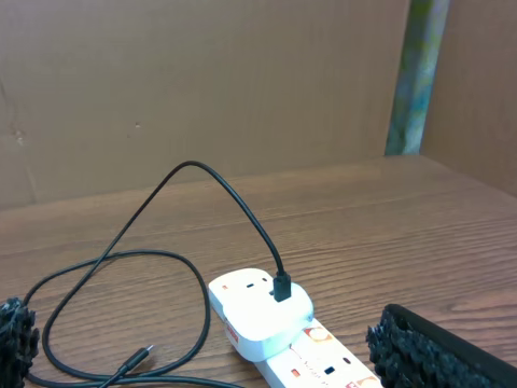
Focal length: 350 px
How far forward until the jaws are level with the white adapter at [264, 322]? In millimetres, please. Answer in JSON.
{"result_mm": 127}

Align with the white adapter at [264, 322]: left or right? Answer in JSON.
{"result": "right"}

